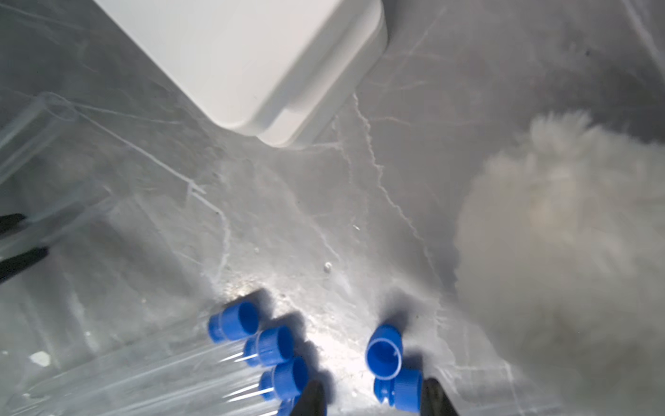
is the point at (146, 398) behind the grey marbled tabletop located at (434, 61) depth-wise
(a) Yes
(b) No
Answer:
a
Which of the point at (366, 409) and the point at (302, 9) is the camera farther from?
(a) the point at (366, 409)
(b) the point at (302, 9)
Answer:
a
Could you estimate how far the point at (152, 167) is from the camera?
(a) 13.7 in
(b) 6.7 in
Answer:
b
